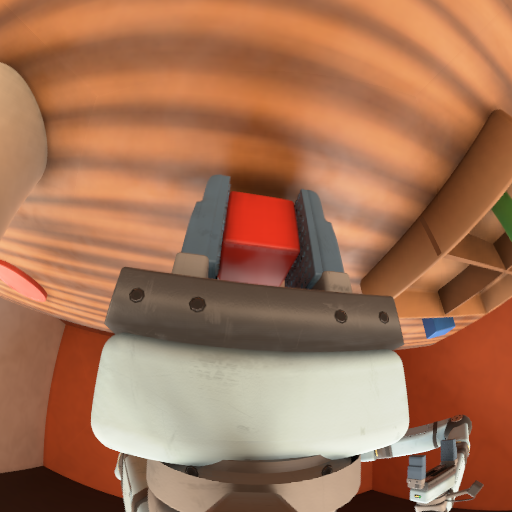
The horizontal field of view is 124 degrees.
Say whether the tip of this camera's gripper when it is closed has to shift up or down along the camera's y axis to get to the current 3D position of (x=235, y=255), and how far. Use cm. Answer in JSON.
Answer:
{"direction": "down", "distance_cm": 2.6}

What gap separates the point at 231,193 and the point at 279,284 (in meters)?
0.054

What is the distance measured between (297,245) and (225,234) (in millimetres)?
32

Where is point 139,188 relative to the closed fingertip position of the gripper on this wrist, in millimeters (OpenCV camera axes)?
(-76, -17, 5)

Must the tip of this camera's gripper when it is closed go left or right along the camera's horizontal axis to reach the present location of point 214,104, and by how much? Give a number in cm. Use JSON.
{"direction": "left", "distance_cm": 2.1}

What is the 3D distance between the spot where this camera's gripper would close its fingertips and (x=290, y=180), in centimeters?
2.5

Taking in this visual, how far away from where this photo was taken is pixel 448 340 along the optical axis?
100.19 inches

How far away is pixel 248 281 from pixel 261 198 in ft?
0.144

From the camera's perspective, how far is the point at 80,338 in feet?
11.974

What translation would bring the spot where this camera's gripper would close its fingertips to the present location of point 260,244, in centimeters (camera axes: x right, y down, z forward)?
(0.0, 2.1, -2.8)

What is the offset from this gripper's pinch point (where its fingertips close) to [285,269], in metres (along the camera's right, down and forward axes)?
(0.013, 0.033, -0.014)

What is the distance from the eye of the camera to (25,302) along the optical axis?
35.1 cm

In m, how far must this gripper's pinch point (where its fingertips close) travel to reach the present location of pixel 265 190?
0.015

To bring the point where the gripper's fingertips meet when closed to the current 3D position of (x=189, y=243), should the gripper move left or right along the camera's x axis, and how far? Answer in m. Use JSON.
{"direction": "left", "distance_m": 0.025}

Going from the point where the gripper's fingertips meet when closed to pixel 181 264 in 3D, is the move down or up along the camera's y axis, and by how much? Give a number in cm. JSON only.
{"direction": "down", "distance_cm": 2.9}

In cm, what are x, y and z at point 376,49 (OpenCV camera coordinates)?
(5.3, -9.0, 6.5)

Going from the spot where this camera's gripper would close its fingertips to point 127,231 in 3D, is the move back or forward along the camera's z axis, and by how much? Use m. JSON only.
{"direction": "forward", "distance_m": 0.038}

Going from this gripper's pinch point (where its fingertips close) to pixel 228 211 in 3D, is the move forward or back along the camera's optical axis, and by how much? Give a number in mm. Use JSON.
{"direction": "back", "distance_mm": 20}

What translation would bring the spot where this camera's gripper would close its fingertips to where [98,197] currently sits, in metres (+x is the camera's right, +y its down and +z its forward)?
(-0.113, -0.015, 0.008)

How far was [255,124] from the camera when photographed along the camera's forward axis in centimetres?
10.3
